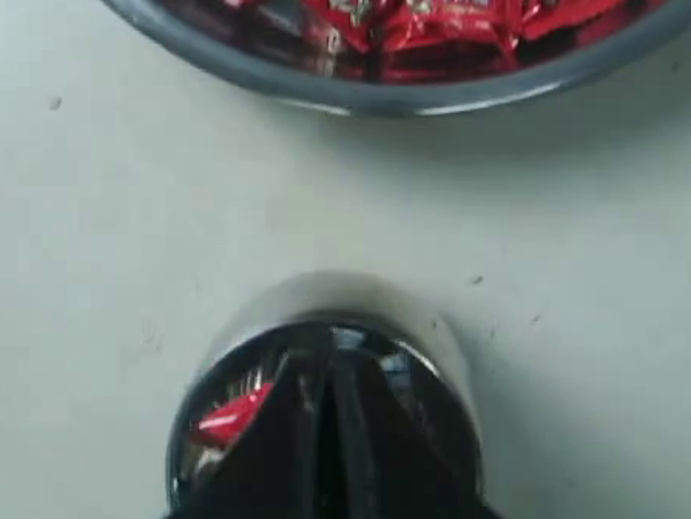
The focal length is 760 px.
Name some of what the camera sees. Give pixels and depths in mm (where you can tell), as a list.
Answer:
- red candy (232, 414): 157 mm
- cup (353, 305)

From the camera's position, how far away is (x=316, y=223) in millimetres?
233

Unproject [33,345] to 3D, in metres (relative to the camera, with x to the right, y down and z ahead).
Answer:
(-0.098, 0.027, 0.241)

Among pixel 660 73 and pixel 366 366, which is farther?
pixel 660 73

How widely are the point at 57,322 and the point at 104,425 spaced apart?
1.39 inches

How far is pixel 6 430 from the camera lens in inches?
9.60

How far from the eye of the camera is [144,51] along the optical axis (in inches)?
9.10

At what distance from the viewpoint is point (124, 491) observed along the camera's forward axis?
0.244 metres

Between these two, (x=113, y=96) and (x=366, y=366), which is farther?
(x=113, y=96)

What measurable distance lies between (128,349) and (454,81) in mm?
129

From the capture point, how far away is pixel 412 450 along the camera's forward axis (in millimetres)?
89

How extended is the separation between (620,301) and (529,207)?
39 mm

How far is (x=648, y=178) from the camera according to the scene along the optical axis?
0.228 metres

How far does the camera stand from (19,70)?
233mm

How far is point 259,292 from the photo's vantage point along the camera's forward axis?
0.236 metres

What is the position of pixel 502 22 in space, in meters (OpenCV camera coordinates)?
(0.042, -0.064, 0.203)

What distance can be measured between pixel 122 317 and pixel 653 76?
177 mm

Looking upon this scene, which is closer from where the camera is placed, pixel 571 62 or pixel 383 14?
pixel 571 62
